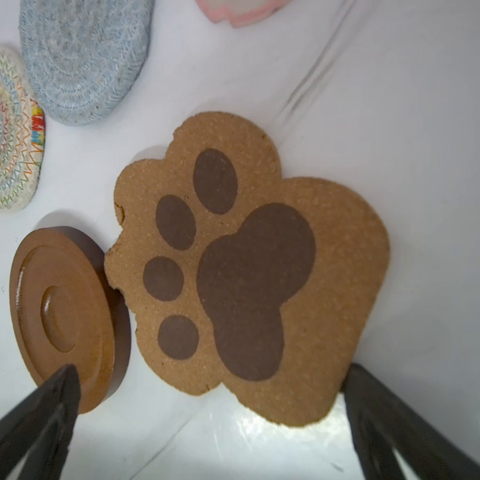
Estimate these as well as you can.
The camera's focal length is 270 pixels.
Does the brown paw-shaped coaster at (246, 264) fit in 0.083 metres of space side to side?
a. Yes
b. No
b.
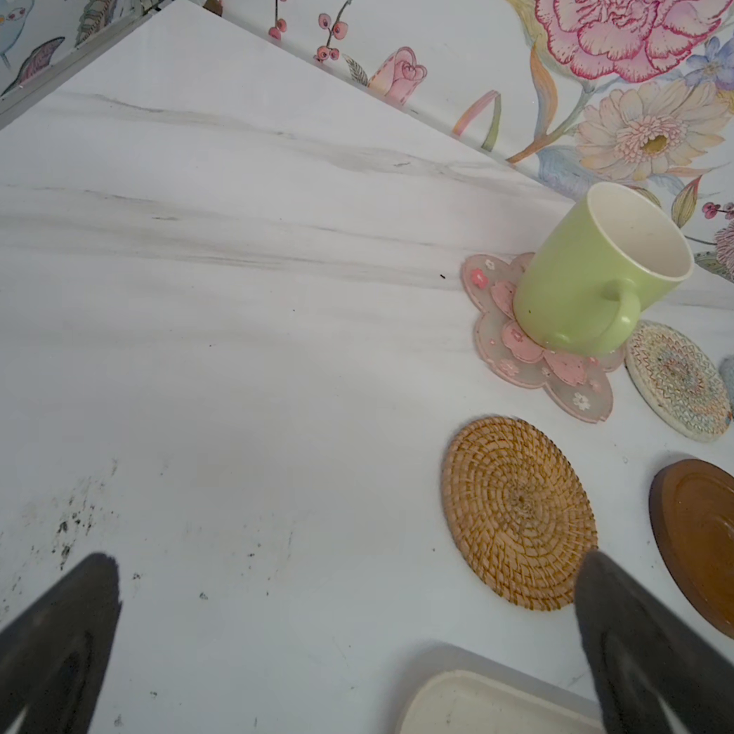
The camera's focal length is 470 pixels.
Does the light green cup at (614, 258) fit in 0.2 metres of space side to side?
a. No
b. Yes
b.
